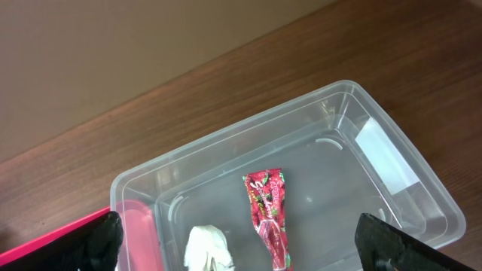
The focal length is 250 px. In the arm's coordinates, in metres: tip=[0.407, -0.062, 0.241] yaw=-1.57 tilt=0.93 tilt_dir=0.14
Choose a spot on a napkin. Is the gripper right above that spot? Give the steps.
Napkin: at (208, 248)
Where the gripper would land: (275, 251)
Error right in the image ≈ -0.077 m
Error up in the image ≈ 0.002 m
Image right, in the arm's axes = (cos(yaw), sin(yaw)) = (cos(-1.57), sin(-1.57)) = (0.001, -1.000)
Image up, in the arm's axes = (-sin(yaw), cos(yaw)) = (1.000, 0.001)
Move = error right × image right + error up × image up = -0.077 × (0.001, -1.000) + 0.002 × (1.000, 0.001) = (0.002, 0.077) m
New position = tip + move = (0.407, -0.062) + (0.002, 0.077) = (0.409, 0.015) m
Distance to move = √(0.002² + 0.077²) = 0.077 m
Lined up (within 0.02 m)? 0.077 ≥ 0.02, so no
